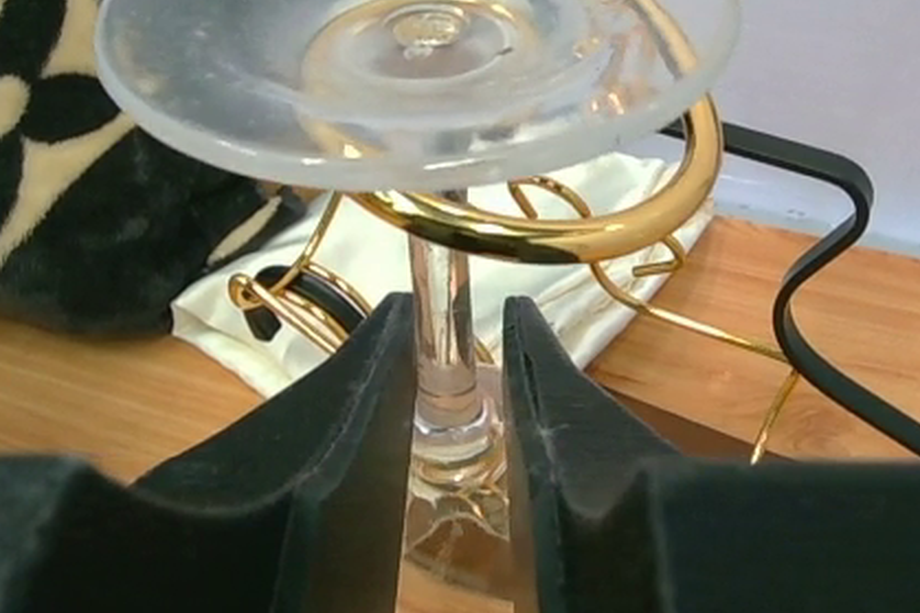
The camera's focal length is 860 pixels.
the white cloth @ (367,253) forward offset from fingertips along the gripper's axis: 18 centimetres.
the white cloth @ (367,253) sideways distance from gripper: Left by 6 centimetres.
